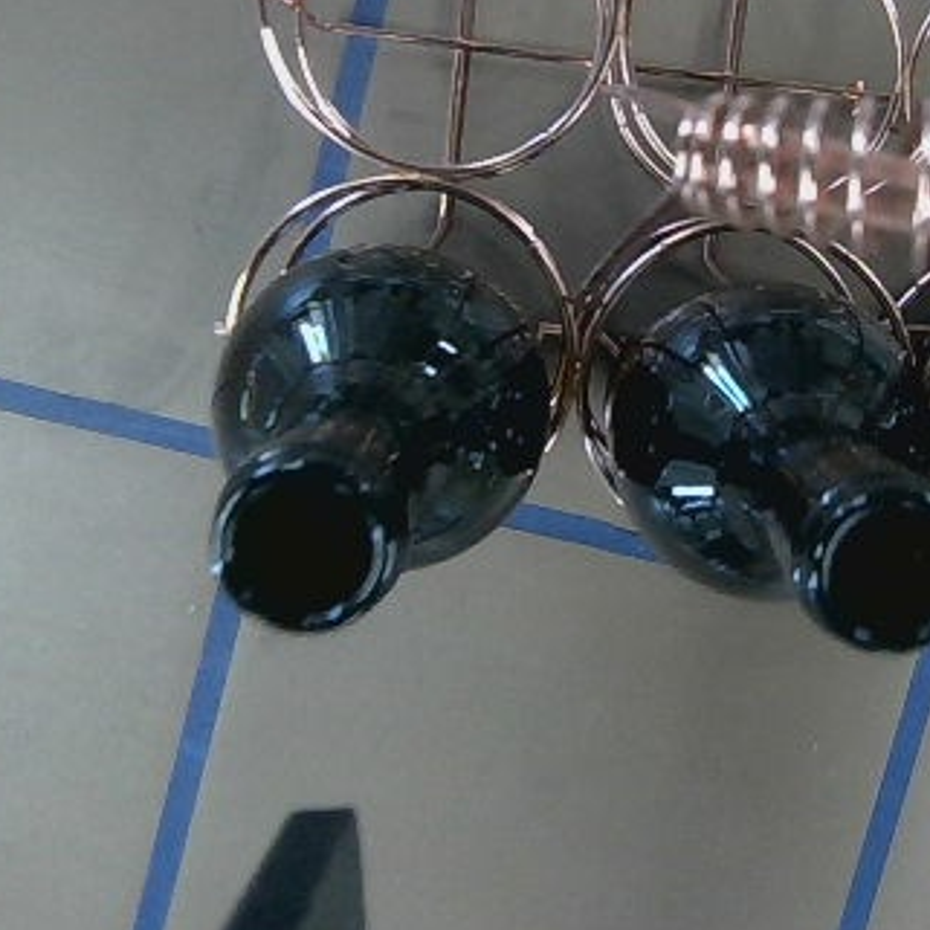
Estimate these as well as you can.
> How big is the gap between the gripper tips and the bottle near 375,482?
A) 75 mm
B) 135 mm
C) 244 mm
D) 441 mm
A
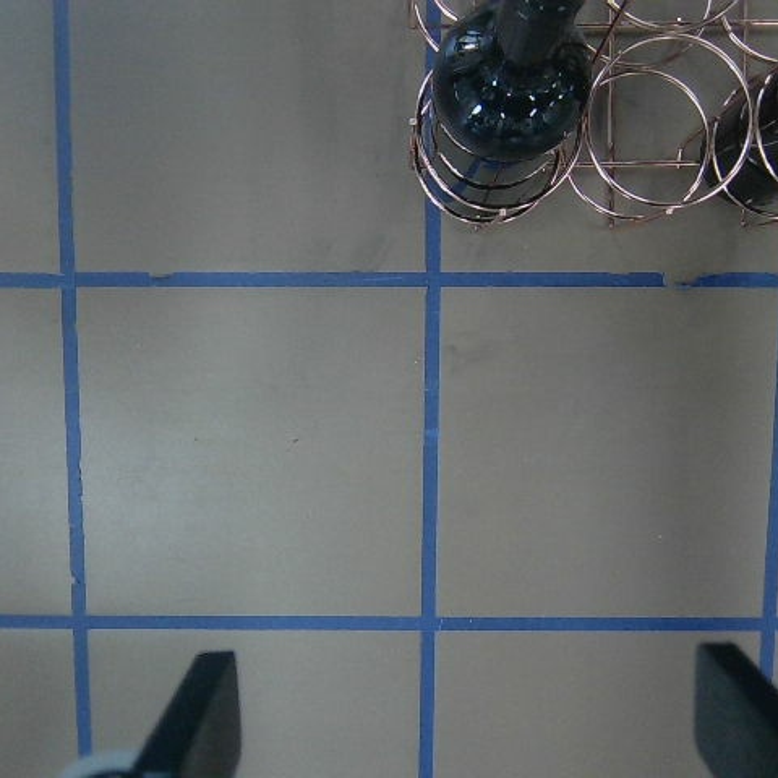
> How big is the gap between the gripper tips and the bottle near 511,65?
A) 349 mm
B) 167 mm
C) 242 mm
C
